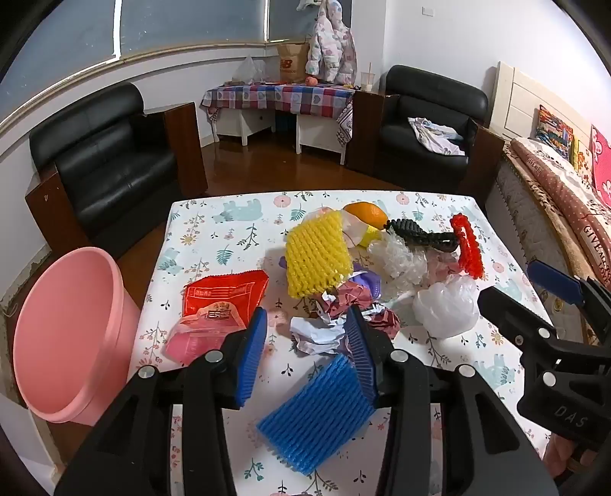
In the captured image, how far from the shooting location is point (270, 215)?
306 millimetres

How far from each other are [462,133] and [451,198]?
4.422ft

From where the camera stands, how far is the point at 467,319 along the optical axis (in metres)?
0.161

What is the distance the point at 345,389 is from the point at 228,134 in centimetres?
212.7

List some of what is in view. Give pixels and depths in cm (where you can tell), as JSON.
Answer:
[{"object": "pink bin", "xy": [69, 336]}, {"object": "bed", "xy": [554, 198]}, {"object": "blue foam net", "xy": [321, 412]}, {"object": "flowered tablecloth", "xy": [214, 237], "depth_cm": 27.5}, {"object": "checked side table", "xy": [279, 95], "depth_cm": 133.3}, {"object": "yellow foam net", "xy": [317, 256]}]

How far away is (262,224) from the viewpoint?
11.61 inches

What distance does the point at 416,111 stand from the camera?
1.289 m

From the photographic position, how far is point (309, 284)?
17.5cm

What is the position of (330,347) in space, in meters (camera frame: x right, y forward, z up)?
(0.019, 0.175, -0.076)

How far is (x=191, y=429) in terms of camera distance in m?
0.043

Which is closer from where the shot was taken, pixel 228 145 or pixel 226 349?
pixel 226 349

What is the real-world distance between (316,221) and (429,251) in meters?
0.114

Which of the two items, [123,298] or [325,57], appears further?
[325,57]

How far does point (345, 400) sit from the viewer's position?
5.65 inches

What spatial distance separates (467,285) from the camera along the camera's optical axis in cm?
17.1

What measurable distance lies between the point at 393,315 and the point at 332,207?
184 millimetres

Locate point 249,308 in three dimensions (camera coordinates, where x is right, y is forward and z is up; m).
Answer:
(-0.045, 0.182, -0.046)

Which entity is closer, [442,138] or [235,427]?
[235,427]
